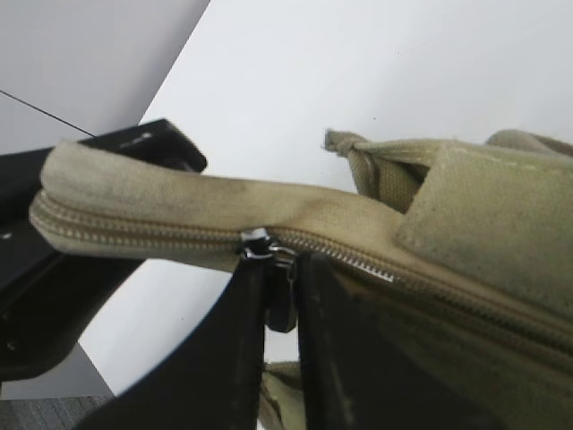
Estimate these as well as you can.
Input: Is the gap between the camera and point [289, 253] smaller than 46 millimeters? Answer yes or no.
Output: no
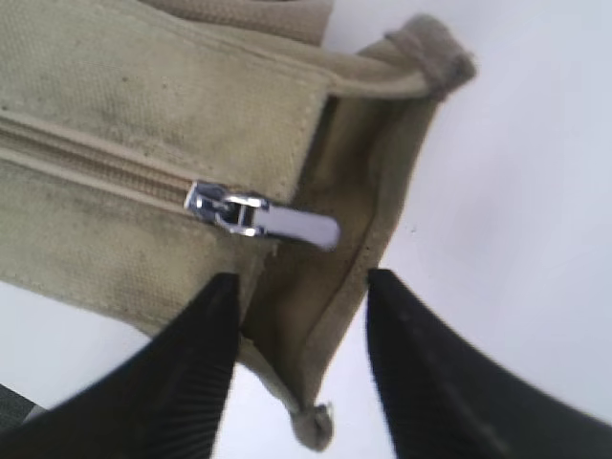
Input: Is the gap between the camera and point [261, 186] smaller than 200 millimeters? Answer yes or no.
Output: yes
